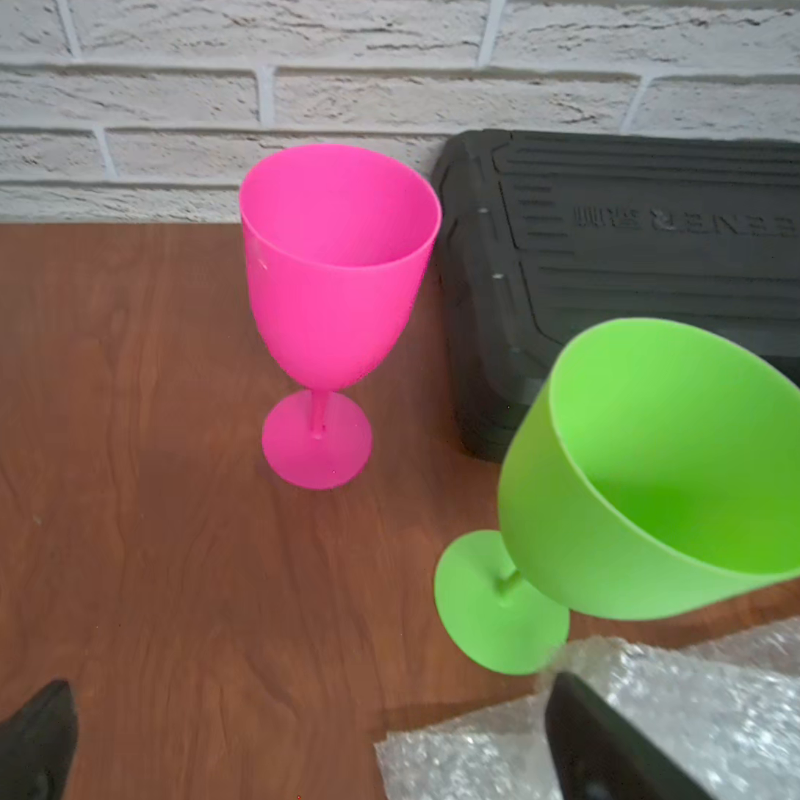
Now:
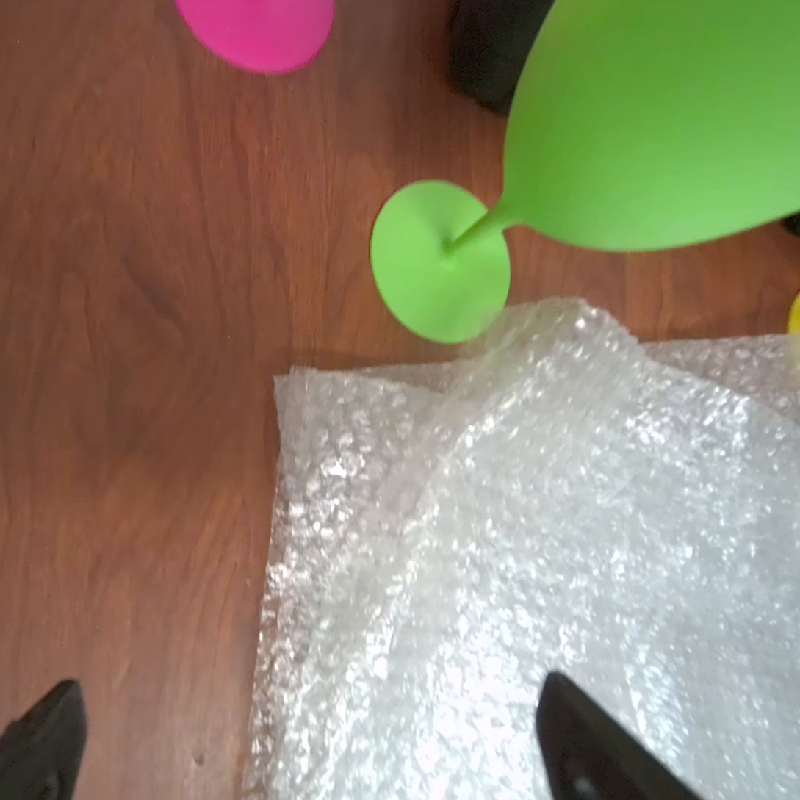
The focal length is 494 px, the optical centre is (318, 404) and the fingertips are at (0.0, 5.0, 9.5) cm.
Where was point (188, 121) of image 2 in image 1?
[282, 537]
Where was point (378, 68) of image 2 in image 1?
[411, 458]
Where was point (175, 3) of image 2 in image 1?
[267, 463]
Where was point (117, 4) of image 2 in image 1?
[231, 473]
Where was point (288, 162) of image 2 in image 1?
[357, 547]
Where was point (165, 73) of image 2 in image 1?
[264, 508]
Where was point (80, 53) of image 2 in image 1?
[210, 511]
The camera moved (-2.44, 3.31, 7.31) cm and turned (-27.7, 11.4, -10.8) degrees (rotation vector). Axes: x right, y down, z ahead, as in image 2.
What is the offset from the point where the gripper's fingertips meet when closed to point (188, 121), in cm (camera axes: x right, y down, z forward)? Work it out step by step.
Same point in image 1: (282, 537)
Lens distortion: small, but non-square pixels can throw off triangulation
Estimated depth ≈ 20.8 cm
Right of the camera ≈ -5.5 cm
Down from the camera ≈ -11.2 cm
Offset = (right, down, depth) - fingertips = (-5.5, -11.2, 20.8) - (0.0, 5.0, 9.5) = (-5.5, -16.2, 11.3) cm
Between the fingers? no
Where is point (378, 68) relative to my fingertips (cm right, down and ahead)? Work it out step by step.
Same point in image 1: (411, 458)
Lens distortion: small, but non-square pixels can throw off triangulation
Estimated depth ≈ 23.4 cm
Right of the camera ≈ 2.8 cm
Down from the camera ≈ -14.9 cm
Offset = (right, down, depth) - fingertips = (2.8, -14.9, 23.4) - (0.0, 5.0, 9.5) = (2.8, -19.9, 13.9) cm
Between the fingers? no
